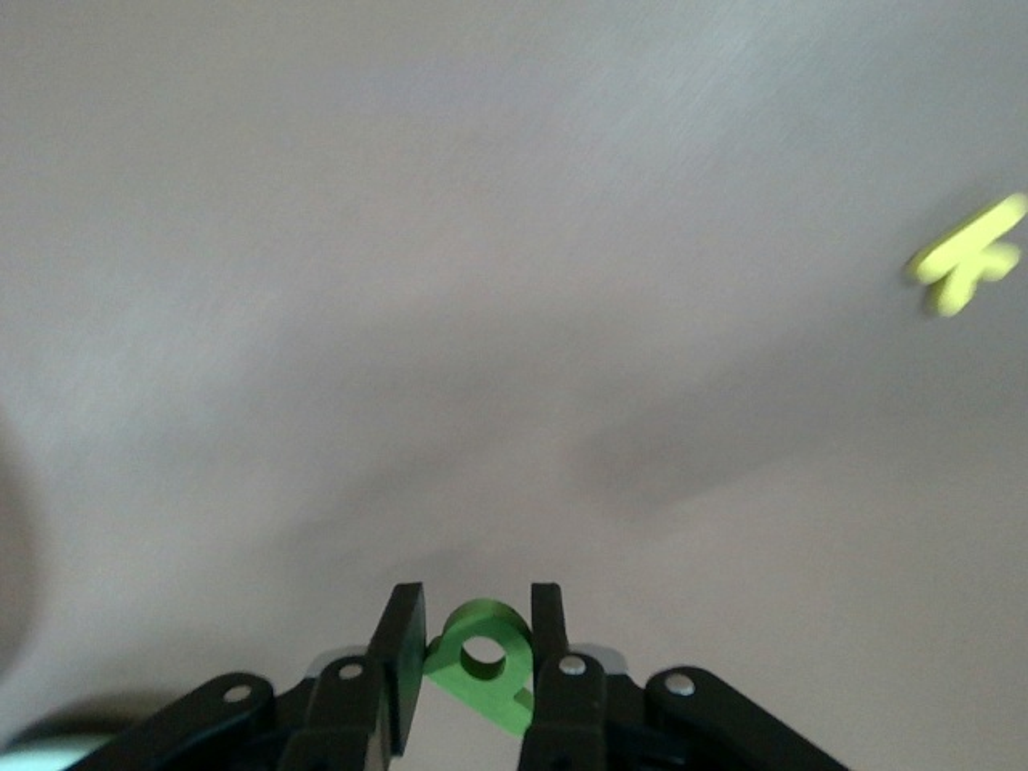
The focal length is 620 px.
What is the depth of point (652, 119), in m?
0.199
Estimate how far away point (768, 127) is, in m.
0.199
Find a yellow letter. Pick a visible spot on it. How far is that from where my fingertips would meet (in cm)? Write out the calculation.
Where the fingertips would meet: at (476, 614), depth ≈ 16.4 cm
Yellow letter: at (964, 257), depth ≈ 19.7 cm
Forward = object depth − fingertip depth = 19.7 − 16.4 = 3.3 cm
Right of the fingertips ≈ 15.4 cm
Down from the fingertips ≈ -10.2 cm
Straight-line distance = √(forward² + right² + down²) = √(3.3² + 15.4² + (-10.2)²) = 18.8 cm
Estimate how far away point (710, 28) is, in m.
0.192
